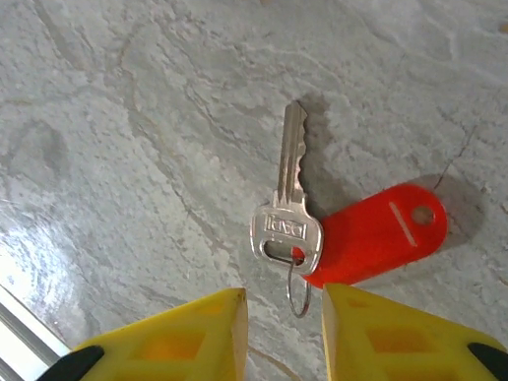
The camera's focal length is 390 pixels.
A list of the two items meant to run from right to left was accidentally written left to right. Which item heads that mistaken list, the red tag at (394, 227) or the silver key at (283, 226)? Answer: the silver key
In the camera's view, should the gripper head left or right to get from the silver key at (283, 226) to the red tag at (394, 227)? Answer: right
